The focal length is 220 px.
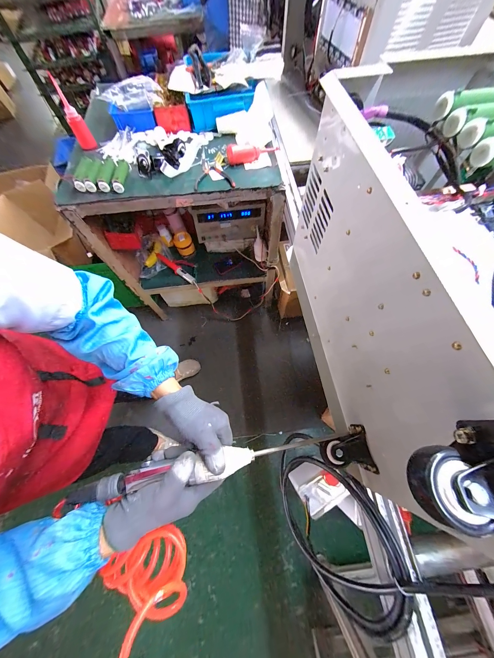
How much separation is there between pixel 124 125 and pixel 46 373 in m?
0.857

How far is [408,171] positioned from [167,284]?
0.989m

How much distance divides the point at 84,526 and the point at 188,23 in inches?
92.14

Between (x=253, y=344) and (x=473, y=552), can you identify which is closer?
(x=473, y=552)

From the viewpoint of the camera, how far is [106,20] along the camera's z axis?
1.343 meters

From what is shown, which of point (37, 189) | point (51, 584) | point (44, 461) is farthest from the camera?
point (37, 189)

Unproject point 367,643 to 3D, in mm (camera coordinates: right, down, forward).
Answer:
(285, 743, 513)

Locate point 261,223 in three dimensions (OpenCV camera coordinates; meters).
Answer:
(0.066, -0.496, 1.016)

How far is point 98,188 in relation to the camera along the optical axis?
25.54 inches

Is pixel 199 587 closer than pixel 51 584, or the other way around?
pixel 51 584

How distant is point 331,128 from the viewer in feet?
1.078

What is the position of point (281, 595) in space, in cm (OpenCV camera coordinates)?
(13.8, 106.2, 86.6)

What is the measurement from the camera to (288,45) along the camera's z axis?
3.003 feet

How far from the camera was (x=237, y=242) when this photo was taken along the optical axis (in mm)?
1086

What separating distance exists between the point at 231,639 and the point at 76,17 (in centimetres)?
358.5

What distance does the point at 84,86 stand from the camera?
1709 mm

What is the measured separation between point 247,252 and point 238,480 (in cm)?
115.9

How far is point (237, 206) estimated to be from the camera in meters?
0.938

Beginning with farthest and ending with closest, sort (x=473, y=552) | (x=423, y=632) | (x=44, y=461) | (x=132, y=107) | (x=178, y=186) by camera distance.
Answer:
1. (x=132, y=107)
2. (x=178, y=186)
3. (x=44, y=461)
4. (x=473, y=552)
5. (x=423, y=632)

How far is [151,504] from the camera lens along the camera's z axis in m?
0.266

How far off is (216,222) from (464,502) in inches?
42.69

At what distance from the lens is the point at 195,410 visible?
315 millimetres

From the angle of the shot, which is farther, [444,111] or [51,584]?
[444,111]
